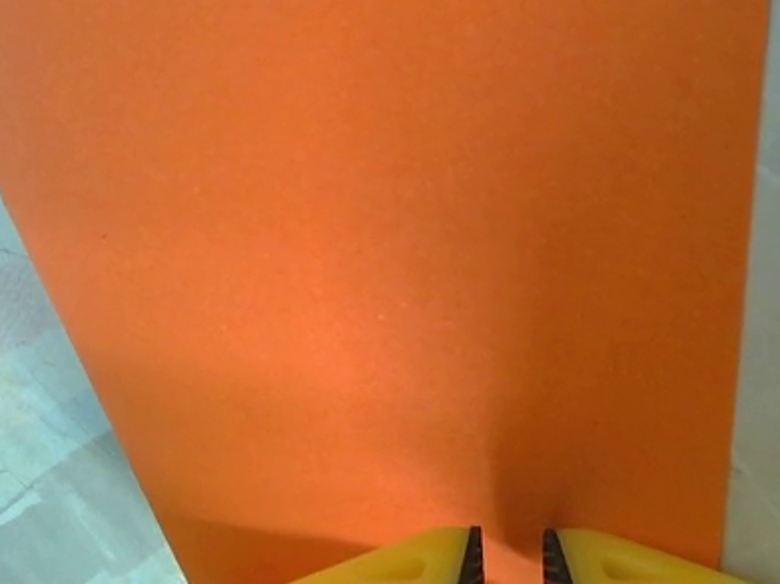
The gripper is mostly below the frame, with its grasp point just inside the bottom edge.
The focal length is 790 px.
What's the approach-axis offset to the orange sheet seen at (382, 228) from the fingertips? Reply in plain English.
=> 0.5 cm or so.
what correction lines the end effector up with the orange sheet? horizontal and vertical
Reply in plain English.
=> 1.4 cm left and 4.1 cm up to line up with the orange sheet.
